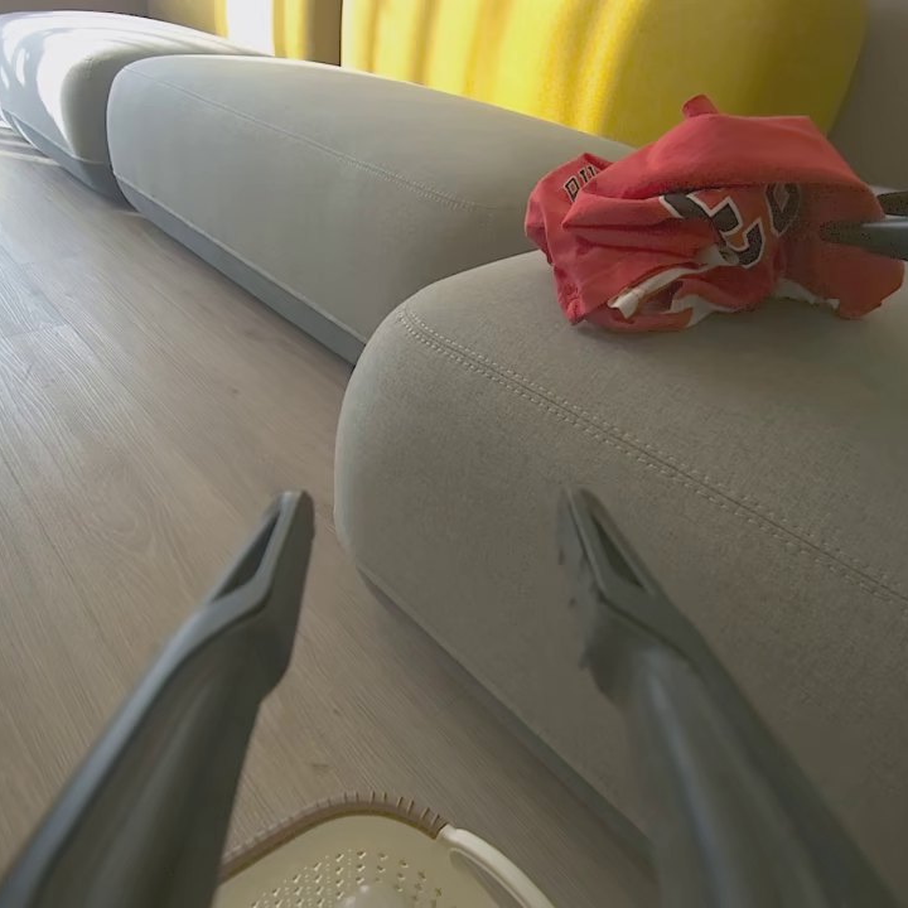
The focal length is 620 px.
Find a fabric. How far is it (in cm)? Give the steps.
Location: (672, 231)
Opposite edges: (526, 224), (875, 200)
Size in pixels = √((875 - 526)² + (224 - 200)²) = 350 px
True size ≈ 21.1 cm
Depth = focal length × true size / size in pixels = 620 × 21.1 / 350 = 37.4 cm
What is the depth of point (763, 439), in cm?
34.7
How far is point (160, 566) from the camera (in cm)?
66.9
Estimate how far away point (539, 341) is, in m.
0.42
